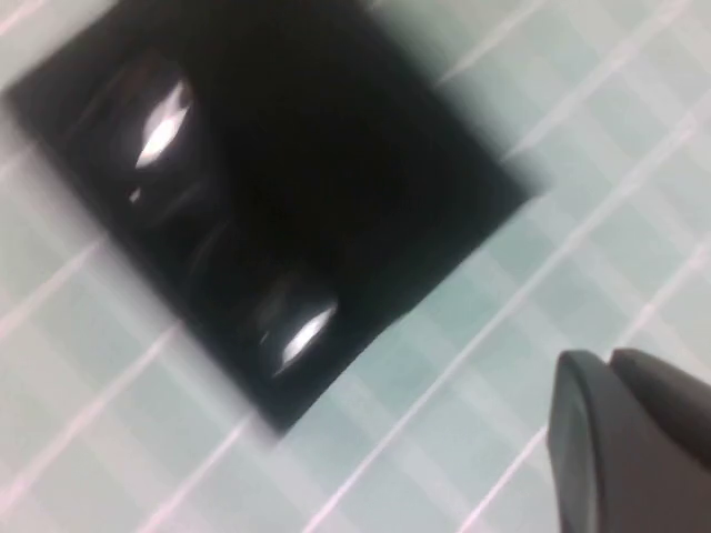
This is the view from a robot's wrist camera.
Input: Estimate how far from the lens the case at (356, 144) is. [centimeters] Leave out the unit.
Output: 26.4
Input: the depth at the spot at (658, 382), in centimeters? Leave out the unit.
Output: 9.7
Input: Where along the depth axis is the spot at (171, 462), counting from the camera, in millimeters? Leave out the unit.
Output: 279
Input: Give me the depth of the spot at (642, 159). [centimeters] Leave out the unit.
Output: 32.5
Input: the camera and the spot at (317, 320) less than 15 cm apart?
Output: no
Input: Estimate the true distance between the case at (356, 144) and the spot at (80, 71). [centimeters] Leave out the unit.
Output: 10.9
